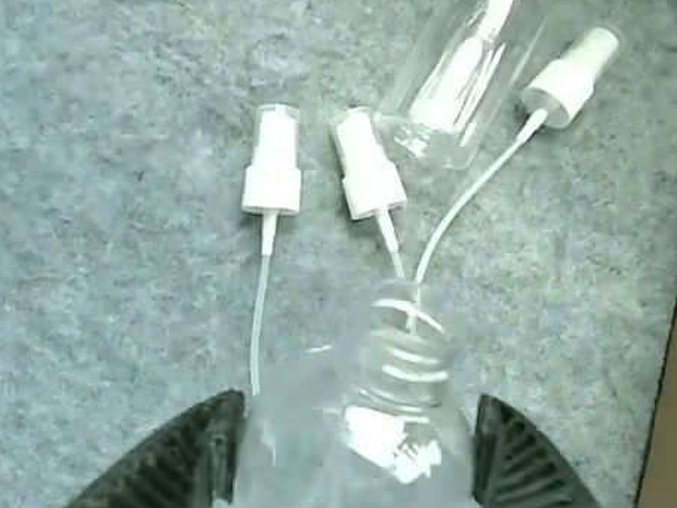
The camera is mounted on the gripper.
Find the depth of the spot at [652, 71]. [centimeters] Leave out the unit.
=> 29.6
Next, the distance between the spot at [451, 293] and the spot at [545, 328]. [centimeters] Leave out the unit.
=> 4.3
What distance is there between the spot at [652, 71] and the spot at [548, 165]? [centimeters] Leave out the unit.
=> 6.1
Along the viewing direction, how far away is the spot at [565, 145]? [centimeters] Leave out the unit.
=> 29.1
distance from the spot at [532, 221] to the spot at [565, 145]? [centimeters] Leave out the unit.
=> 3.5
Checking: how far is the spot at [25, 440] from my camera right now? [centimeters] Leave out the unit.
=> 26.2
What is the distance between the camera and the spot at [548, 165]? [centimeters] Leave out the unit.
=> 28.9
What distance is the spot at [532, 221] from the camera at? [centimeters] Leave out the unit.
=> 28.7
